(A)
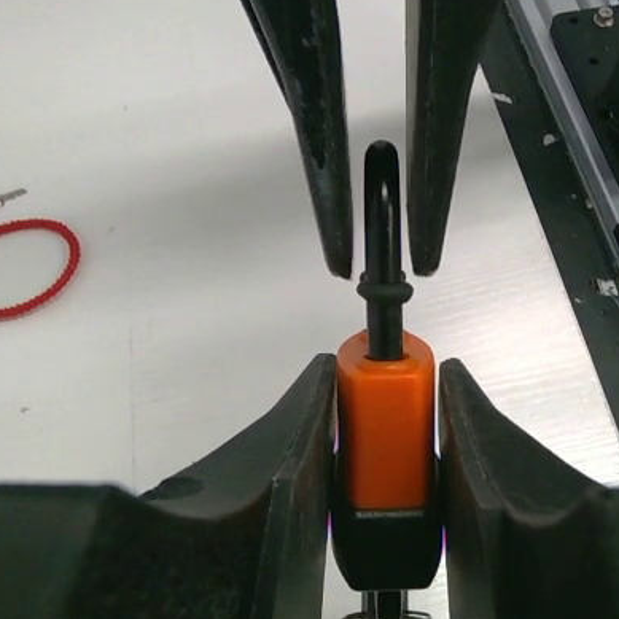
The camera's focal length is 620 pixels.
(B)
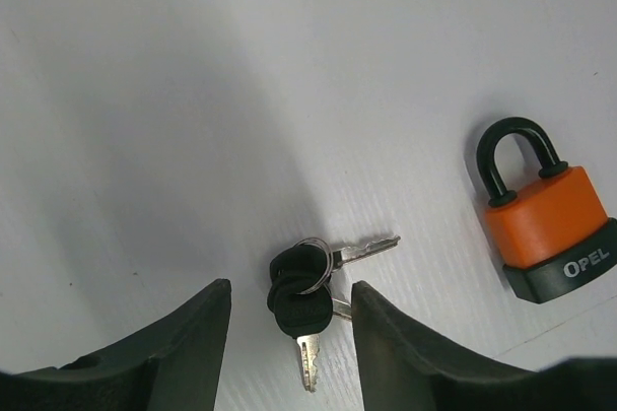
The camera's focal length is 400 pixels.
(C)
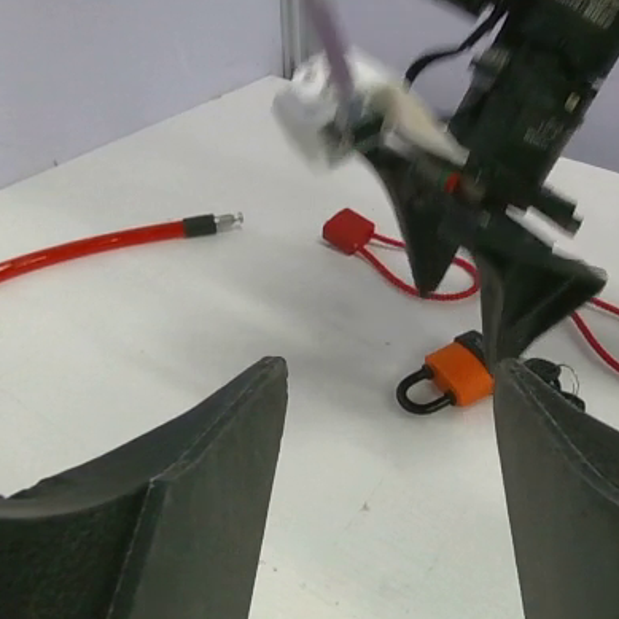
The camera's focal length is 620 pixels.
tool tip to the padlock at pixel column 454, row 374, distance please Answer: 23.9 centimetres
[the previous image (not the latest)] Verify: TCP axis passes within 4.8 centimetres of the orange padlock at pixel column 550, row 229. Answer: No
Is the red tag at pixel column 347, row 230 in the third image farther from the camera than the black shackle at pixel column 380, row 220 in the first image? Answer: Yes
